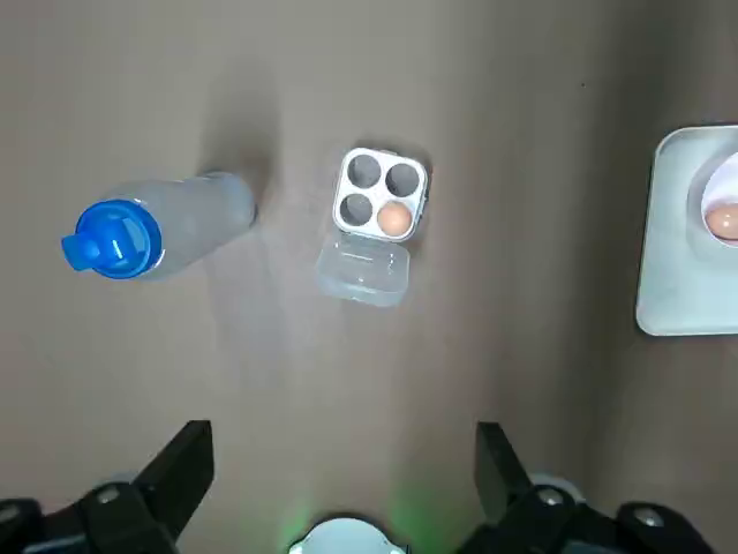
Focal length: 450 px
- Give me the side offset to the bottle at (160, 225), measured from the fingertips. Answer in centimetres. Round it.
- 17cm to the left
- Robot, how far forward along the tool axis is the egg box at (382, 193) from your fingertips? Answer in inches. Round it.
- 16in
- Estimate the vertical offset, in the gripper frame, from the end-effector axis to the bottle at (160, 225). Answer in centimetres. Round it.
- 7cm up
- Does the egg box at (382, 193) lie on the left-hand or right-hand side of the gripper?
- right
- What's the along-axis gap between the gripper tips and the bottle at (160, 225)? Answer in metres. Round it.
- 0.22m
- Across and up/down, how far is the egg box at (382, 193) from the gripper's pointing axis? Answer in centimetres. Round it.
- 2cm to the right and 11cm up
